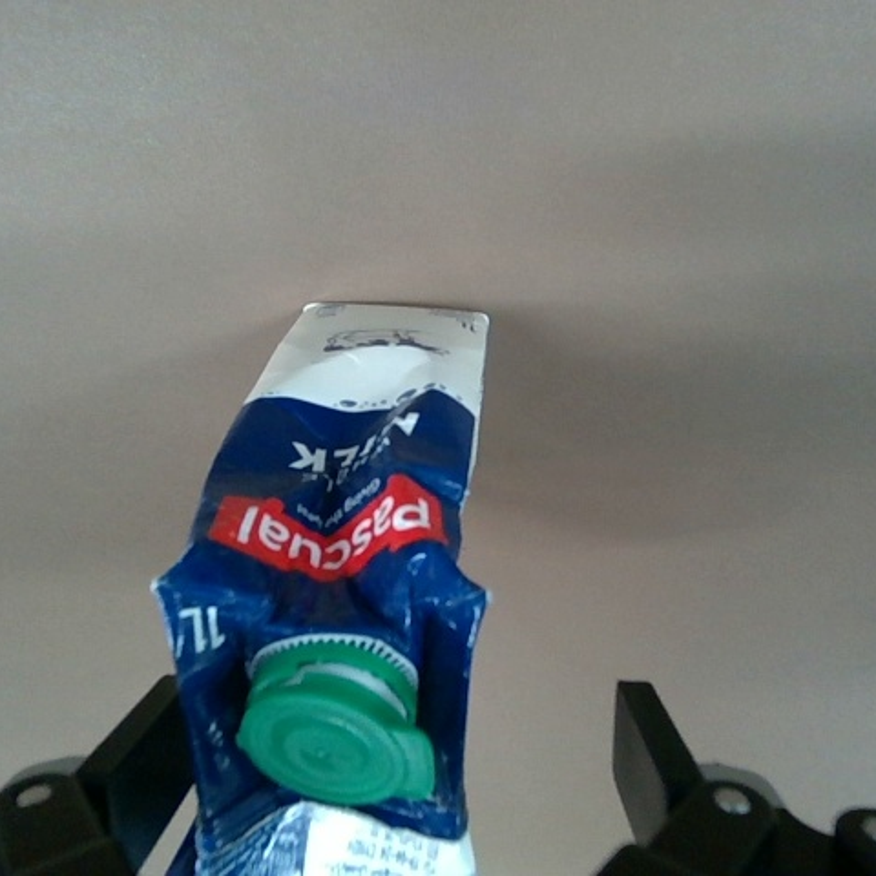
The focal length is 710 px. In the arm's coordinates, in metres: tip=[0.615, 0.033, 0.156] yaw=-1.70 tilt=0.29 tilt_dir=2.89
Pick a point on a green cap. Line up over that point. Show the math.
Green cap: at (329, 725)
Going straight down, the gripper lands at: (414, 697)
Error right in the image ≈ -0.008 m
Error up in the image ≈ 0.034 m, ignoring height (the point only appears below the landing spot because of the viewpoint)
Image right, in the arm's axes = (cos(yaw), sin(yaw)) = (cos(-1.70), sin(-1.70)) = (-0.129, -0.992)
Image up, in the arm's axes = (-sin(yaw), cos(yaw)) = (0.992, -0.129)
Move = error right · image right + error up · image up = -0.008 · (-0.129, -0.992) + 0.034 · (0.992, -0.129) = (0.035, 0.004) m
Target = tip + move = (0.615, 0.033) + (0.035, 0.004) = (0.650, 0.037) m
Length of the move = √(0.035² + 0.004²) = 0.035 m
Lined up before moving (within 0.02 m)? 0.035 ≥ 0.02, so no
